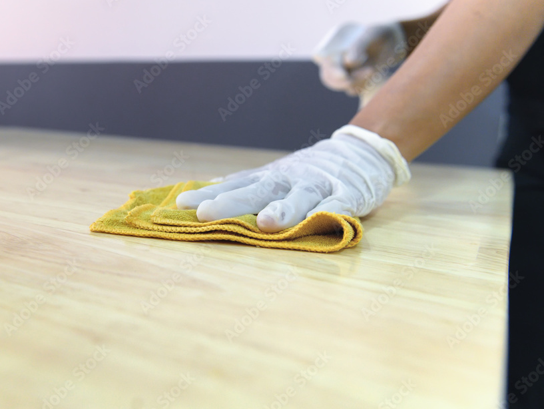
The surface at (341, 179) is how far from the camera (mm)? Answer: 720 millimetres
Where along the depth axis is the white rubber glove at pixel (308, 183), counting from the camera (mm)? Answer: 710 millimetres
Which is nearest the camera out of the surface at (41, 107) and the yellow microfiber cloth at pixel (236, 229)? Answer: the yellow microfiber cloth at pixel (236, 229)
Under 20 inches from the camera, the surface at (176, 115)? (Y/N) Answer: N
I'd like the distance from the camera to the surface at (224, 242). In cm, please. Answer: 66.0 centimetres
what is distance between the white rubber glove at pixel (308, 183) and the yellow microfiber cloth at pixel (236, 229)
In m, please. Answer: 0.093 metres
